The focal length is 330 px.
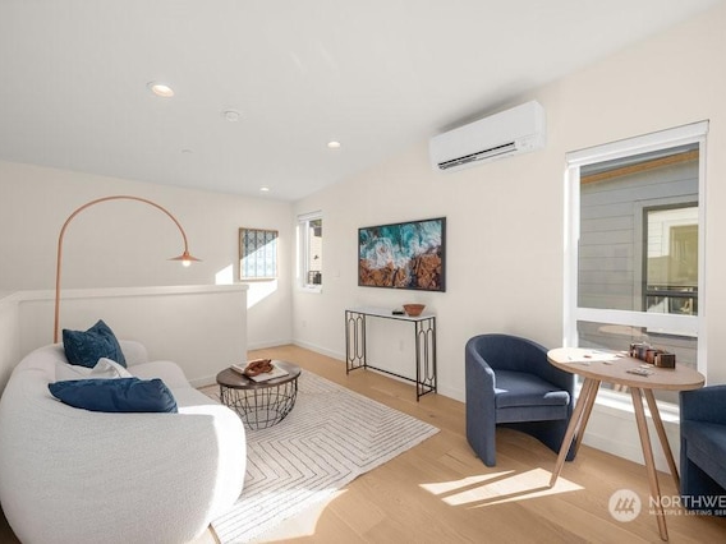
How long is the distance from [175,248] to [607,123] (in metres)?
4.77

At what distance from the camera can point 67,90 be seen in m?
2.35

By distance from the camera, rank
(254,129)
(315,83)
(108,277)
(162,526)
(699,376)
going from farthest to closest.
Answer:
(108,277)
(254,129)
(315,83)
(699,376)
(162,526)

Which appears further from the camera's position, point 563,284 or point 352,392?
point 352,392

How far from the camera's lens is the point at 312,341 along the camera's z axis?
513 cm

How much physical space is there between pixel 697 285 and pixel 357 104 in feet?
8.71

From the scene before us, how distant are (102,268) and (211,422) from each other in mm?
3496

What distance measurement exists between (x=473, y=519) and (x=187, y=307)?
3.16 m

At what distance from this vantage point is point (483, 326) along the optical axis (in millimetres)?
3036

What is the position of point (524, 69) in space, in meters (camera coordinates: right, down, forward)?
(1.15, -1.44, 2.39)

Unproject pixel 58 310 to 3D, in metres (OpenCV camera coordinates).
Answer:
(-2.49, 0.32, 2.71)

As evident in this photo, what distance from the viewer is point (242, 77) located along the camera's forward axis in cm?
231

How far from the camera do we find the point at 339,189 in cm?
459

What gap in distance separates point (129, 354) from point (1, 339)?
0.90 metres

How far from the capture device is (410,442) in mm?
2468

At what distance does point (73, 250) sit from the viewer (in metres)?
3.77

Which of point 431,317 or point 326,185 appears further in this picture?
point 326,185

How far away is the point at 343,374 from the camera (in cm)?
399

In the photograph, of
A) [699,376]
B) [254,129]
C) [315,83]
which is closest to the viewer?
[699,376]

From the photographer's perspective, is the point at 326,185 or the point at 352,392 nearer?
the point at 352,392

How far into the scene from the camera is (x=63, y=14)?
5.79ft

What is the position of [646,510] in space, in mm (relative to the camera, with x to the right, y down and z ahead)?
(1509, 1271, 1797)

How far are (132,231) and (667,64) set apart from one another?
17.2 feet
